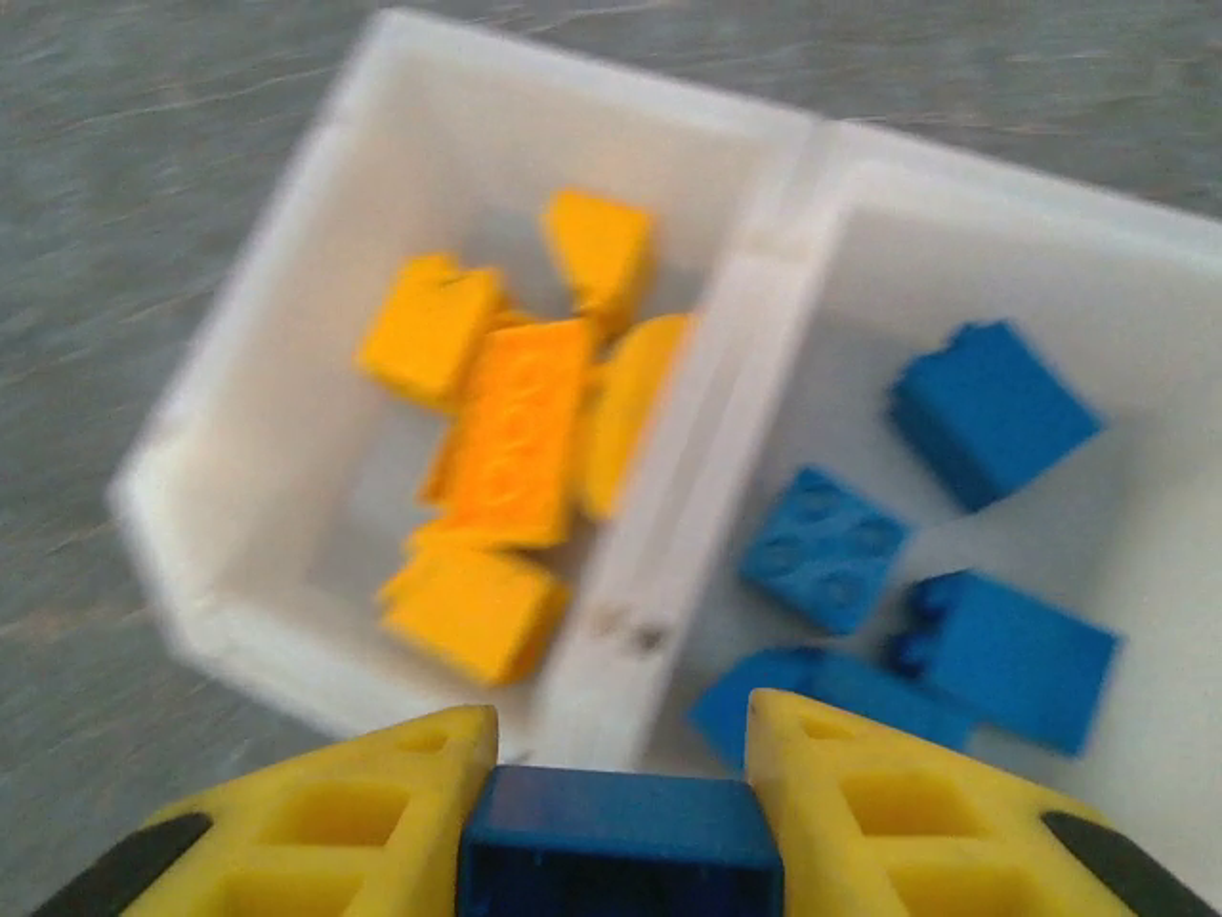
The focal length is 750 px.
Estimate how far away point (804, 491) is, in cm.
18.6
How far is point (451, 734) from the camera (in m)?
0.079
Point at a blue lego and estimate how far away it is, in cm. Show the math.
Pixel: (978, 409)
Endpoints: (934, 353), (1039, 472)
Apparent size = √((1039 − 934)² + (472 − 353)²) = 159 px
Physical size ≈ 4.0 cm
Depth = focal length × physical size ÷ apparent size = 750 × 4.0 ÷ 159 = 18.9 cm
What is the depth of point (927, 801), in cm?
7.1
